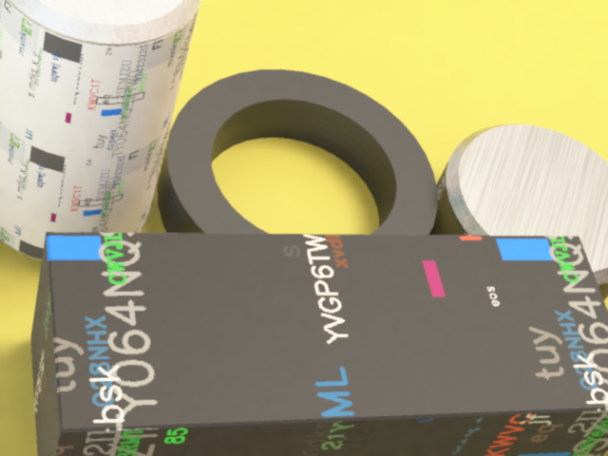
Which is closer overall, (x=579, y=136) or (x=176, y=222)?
(x=176, y=222)

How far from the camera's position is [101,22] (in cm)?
37.3

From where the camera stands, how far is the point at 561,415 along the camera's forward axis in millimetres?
402

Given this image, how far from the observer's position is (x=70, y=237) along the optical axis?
15.49 inches

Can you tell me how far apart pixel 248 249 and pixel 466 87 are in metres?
0.211

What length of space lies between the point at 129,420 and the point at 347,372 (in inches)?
2.80

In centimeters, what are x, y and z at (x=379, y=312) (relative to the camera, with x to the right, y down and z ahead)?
(2.5, 2.8, 40.6)

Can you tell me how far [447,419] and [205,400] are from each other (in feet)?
0.255

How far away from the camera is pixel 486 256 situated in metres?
0.433

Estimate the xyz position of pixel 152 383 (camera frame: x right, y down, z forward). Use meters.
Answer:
(-0.045, 0.046, 0.368)

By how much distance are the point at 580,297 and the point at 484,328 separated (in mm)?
42

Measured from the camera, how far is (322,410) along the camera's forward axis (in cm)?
37.7

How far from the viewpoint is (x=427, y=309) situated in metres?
0.412

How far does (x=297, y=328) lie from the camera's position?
0.394 meters

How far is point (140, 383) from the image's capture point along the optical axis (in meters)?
0.367

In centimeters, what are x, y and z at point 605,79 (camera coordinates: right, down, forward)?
(14.9, -7.4, 61.2)

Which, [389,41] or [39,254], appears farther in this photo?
[389,41]

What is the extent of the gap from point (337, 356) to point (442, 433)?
1.68 inches

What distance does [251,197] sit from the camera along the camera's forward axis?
0.507 meters

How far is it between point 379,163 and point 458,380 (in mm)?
141

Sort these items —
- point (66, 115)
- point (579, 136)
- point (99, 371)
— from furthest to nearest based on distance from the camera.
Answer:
point (579, 136) > point (66, 115) > point (99, 371)

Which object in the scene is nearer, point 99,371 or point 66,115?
point 99,371

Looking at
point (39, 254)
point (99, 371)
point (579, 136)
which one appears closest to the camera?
point (99, 371)
